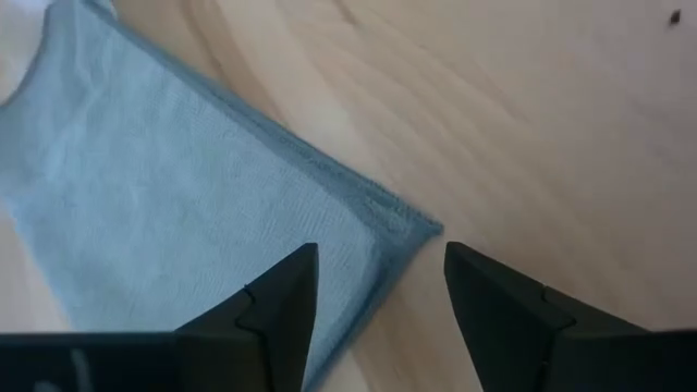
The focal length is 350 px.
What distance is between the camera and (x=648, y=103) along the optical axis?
0.322 ft

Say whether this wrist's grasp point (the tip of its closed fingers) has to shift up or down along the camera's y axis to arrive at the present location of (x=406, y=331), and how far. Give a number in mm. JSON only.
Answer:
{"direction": "down", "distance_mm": 25}

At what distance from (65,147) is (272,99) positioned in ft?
0.545

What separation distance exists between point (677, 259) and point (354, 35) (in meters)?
0.129

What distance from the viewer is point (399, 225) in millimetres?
124

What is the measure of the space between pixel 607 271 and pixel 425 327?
5.5 centimetres

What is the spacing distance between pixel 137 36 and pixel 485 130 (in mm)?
210

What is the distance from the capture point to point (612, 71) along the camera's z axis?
0.103m

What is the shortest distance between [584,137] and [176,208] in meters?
0.172

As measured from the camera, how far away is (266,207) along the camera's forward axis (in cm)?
15.0

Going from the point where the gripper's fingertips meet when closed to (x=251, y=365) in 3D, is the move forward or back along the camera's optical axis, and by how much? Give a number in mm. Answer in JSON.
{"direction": "back", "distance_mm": 56}

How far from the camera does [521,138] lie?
111 mm

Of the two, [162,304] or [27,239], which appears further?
[27,239]

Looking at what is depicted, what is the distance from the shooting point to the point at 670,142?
0.095 metres

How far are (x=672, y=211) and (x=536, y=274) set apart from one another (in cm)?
3.8

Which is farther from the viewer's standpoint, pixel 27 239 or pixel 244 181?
pixel 27 239

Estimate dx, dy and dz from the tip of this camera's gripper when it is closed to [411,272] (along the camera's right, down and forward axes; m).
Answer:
(0.010, 0.006, 0.010)

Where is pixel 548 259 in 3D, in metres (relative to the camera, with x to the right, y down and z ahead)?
(0.058, 0.018, 0.103)

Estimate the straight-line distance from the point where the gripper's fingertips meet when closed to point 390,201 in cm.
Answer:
2.5

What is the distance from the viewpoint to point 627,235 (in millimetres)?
96

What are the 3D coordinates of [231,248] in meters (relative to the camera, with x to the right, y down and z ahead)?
(-0.053, 0.022, 0.155)

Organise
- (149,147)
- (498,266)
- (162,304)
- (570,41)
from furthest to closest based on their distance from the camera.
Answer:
(149,147) → (162,304) → (570,41) → (498,266)

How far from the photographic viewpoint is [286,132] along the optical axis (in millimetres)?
151

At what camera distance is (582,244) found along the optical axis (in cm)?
10.0

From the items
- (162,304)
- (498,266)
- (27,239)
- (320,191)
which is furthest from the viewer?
(27,239)

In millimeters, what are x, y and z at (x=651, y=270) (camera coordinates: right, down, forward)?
(80, 19, 93)
